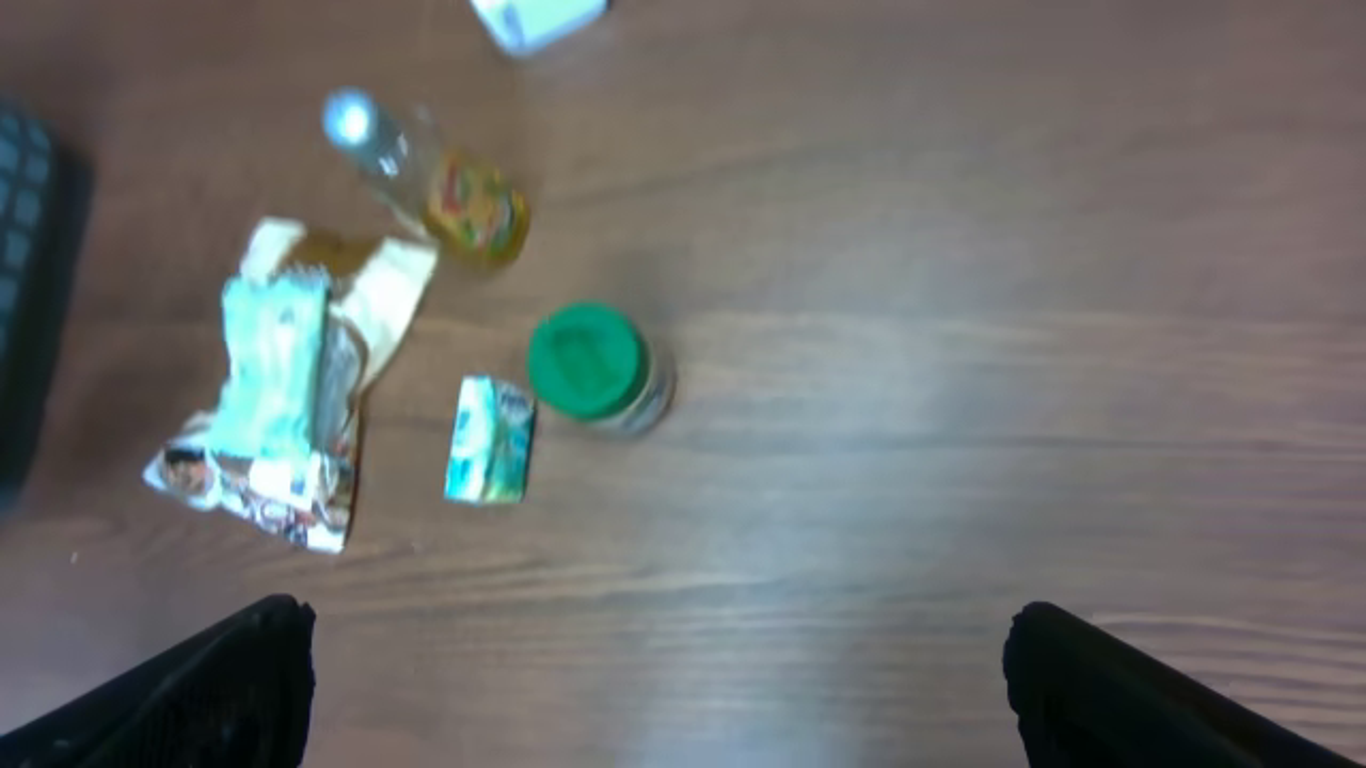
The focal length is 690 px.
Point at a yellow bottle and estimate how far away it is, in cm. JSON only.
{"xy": [438, 182], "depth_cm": 40.0}
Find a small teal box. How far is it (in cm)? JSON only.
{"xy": [491, 436], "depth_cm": 42.7}
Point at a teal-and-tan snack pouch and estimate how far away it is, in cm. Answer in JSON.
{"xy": [280, 406], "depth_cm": 46.8}
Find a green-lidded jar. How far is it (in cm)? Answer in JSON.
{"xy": [594, 368], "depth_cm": 38.1}
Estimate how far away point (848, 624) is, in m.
0.403
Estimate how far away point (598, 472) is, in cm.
45.6
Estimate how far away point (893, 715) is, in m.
0.389
